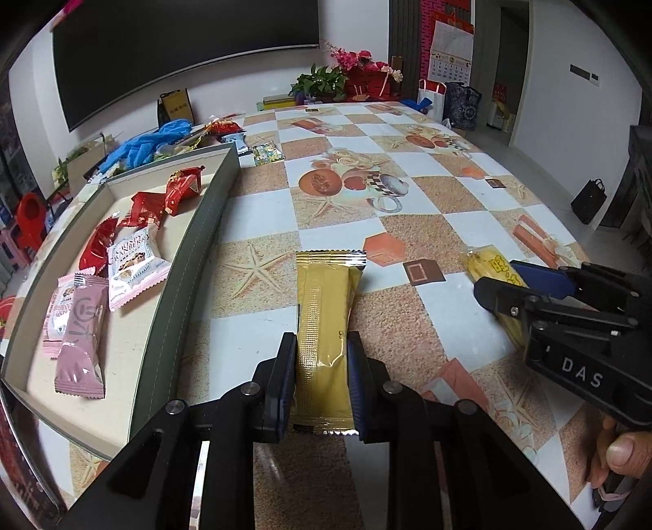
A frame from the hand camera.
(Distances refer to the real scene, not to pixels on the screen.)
the spot at column 276, row 461 to the spot at column 456, row 334 dist: 11.7 cm.
long gold foil snack sachet (x, y): column 324, row 322
the white cranberry-cookie packet at pixel column 133, row 261 depth from viewpoint: 14.1 cm.
